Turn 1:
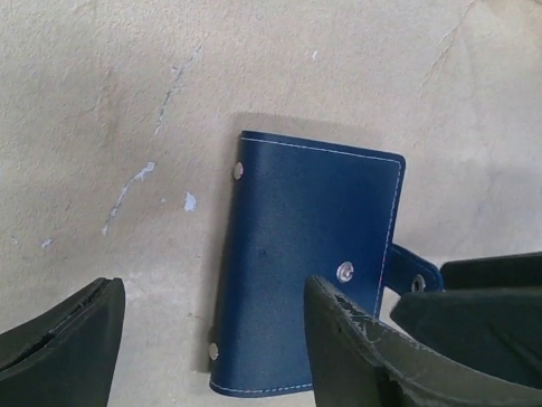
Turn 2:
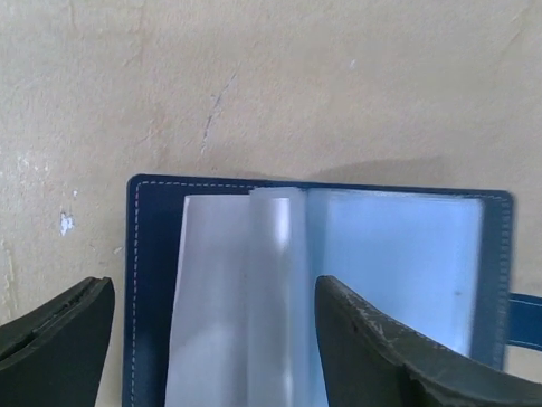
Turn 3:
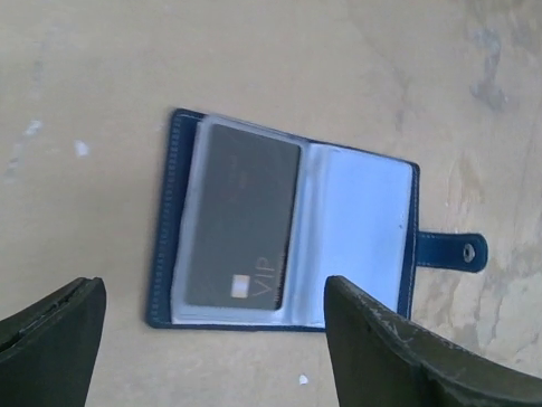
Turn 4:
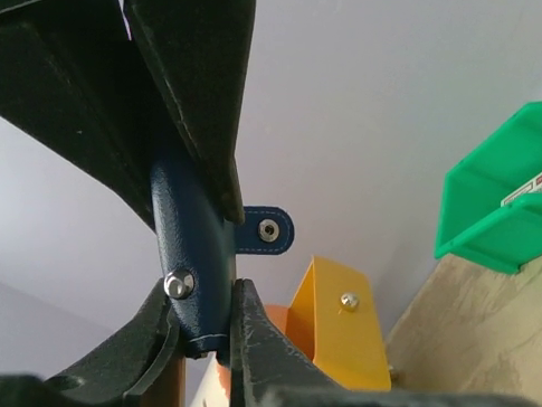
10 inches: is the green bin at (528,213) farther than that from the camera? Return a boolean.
True
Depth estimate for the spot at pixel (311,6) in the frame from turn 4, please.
24.2 inches.
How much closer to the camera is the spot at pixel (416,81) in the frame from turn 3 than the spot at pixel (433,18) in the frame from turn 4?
11.8 inches.
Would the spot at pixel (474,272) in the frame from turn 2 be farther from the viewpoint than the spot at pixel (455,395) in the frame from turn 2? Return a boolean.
True
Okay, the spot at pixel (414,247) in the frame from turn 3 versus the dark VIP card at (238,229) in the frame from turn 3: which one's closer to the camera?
The dark VIP card at (238,229) in the frame from turn 3.
